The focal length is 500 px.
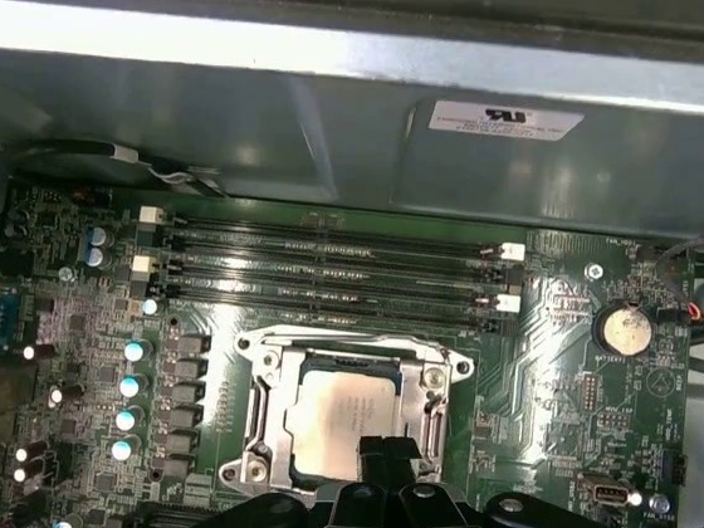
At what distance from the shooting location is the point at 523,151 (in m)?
0.127

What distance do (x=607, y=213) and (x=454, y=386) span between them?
9.3 cm

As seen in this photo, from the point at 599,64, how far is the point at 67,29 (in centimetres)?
7.5

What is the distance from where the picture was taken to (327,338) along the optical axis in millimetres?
213

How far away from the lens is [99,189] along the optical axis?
0.736 ft

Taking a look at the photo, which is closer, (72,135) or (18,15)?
(18,15)

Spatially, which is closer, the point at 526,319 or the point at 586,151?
the point at 586,151

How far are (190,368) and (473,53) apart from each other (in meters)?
0.182

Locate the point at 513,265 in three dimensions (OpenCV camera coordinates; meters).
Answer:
(0.066, 0.001, 0.202)

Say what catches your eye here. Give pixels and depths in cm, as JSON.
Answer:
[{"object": "motherboard", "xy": [556, 337], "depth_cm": 21.4}, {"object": "cpu", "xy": [352, 423], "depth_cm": 20.6}]

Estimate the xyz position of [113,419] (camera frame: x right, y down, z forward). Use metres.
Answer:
(-0.105, 0.068, 0.217)

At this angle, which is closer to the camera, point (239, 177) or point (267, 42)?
point (267, 42)

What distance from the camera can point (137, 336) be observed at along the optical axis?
21.9cm

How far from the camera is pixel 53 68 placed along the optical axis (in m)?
0.117

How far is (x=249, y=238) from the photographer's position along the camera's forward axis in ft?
0.718

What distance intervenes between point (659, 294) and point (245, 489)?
197 millimetres

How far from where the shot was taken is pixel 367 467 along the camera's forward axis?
132 mm

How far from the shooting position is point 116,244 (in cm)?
22.2
